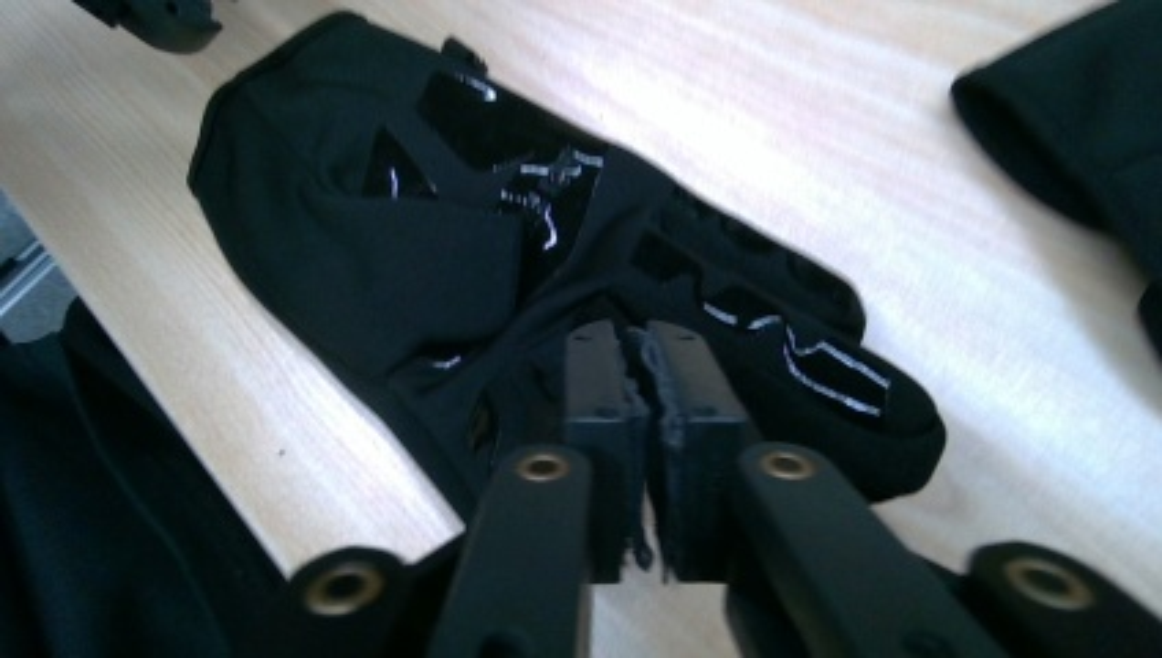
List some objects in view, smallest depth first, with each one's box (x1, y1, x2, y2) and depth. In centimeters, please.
black fabric: [951, 0, 1162, 280]; 13.2 cm
black fabric: [189, 14, 945, 515]; 15.8 cm
black fabric: [0, 304, 282, 658]; 18.5 cm

